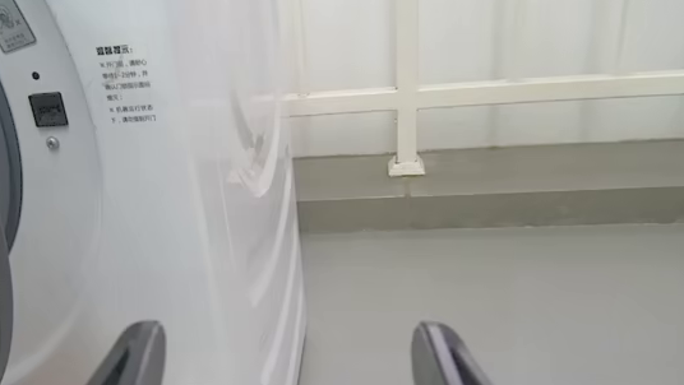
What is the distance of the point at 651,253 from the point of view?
1.086 m

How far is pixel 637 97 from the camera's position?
4.231ft

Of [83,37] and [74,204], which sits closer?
[83,37]

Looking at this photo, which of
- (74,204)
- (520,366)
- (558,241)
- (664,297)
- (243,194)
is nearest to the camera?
(74,204)

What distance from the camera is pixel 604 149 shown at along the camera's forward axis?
133.6 centimetres

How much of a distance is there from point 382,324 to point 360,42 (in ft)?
1.770

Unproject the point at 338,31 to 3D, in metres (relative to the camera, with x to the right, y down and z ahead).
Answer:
(-0.013, -0.294, 1.169)

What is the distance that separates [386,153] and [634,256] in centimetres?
47.5

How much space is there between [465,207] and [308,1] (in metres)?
0.472

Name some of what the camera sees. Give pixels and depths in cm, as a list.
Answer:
- white railing [601, 87]: 118.9 cm

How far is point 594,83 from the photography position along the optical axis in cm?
118.6

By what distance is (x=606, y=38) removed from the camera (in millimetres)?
1208

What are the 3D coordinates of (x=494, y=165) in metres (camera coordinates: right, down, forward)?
(0.293, -0.054, 1.293)

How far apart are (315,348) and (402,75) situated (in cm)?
53.4

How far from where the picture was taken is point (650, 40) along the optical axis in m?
1.208

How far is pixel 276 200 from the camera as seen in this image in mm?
642

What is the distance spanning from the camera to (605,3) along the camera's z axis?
3.877ft

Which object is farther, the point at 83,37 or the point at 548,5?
the point at 548,5
